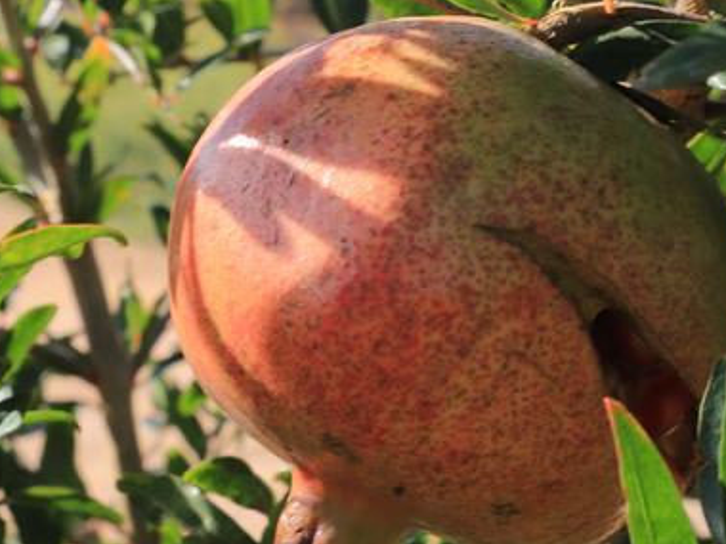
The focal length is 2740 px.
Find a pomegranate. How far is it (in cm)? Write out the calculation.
Location: (446, 292)
Opposite edges: (268, 69), (618, 522)
Span in the image = √((618 - 268)² + (522 - 69)²) = 572 px
Physical span ≈ 9.2 cm
Distance = focal length · physical span / span in the image = 2740 · 9.2 / 572 = 44.1 cm
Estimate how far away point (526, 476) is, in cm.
44.3
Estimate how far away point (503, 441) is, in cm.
43.7
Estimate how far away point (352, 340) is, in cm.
43.0
